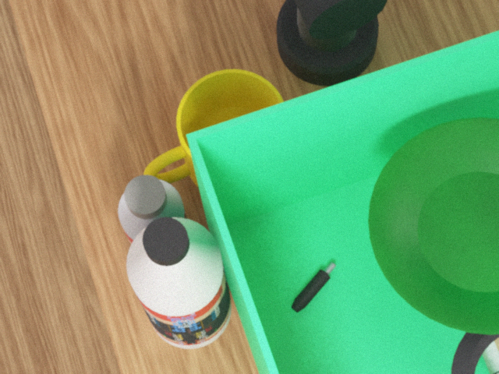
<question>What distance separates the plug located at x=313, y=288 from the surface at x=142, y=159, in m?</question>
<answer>approx. 0.182 m</answer>
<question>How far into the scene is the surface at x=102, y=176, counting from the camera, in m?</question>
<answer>approx. 1.075 m</answer>
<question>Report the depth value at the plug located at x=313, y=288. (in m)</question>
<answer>approx. 1.025 m</answer>
